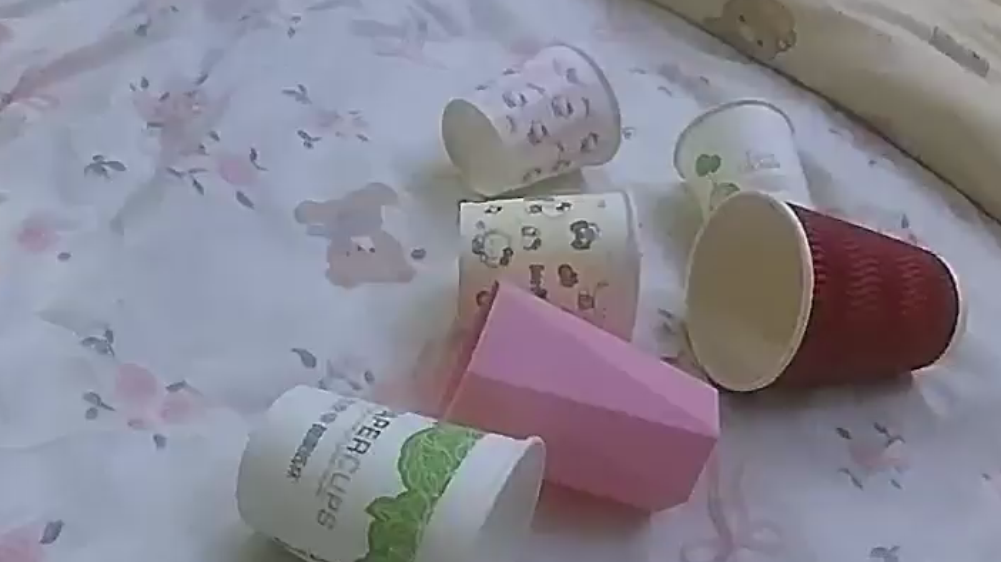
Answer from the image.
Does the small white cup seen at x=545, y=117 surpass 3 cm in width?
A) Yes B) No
A) Yes
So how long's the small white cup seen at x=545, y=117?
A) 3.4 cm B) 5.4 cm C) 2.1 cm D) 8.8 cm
D) 8.8 cm
